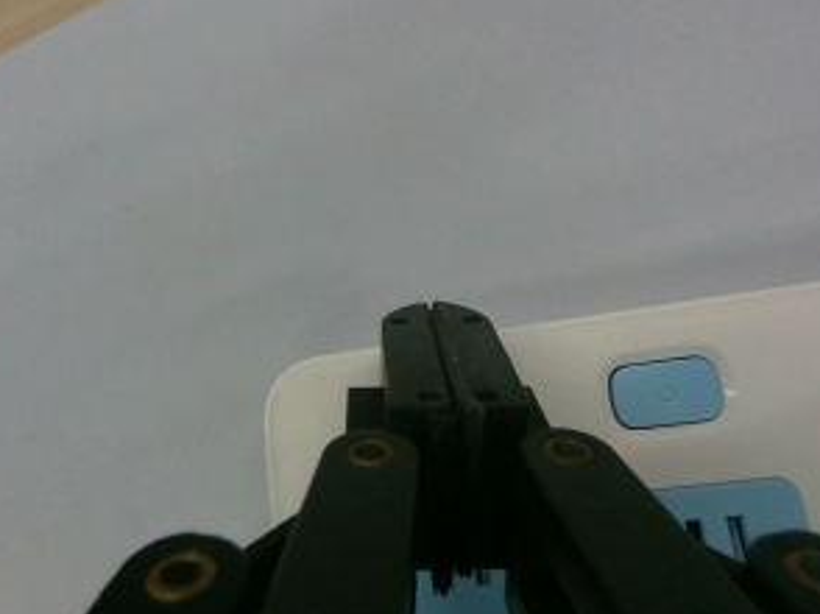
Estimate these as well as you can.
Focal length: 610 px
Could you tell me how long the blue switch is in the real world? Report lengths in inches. 0.7
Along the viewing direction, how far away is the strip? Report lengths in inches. 4.0
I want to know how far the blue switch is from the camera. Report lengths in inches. 4.1
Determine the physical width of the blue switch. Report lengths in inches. 0.4
